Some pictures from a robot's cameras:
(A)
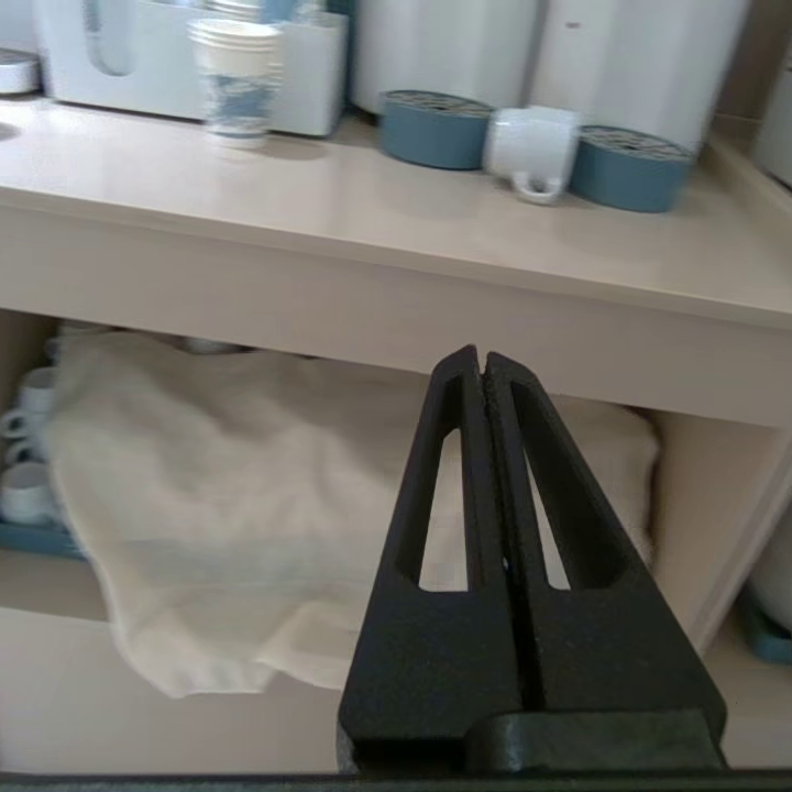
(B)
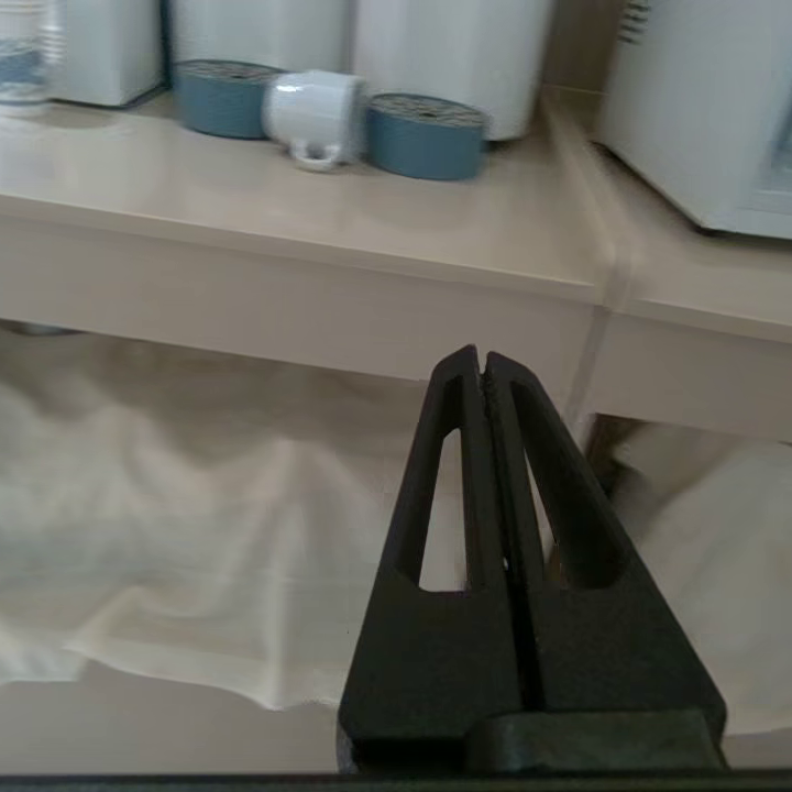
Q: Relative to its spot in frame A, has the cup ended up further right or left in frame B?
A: left
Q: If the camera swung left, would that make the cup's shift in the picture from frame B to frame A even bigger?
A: yes
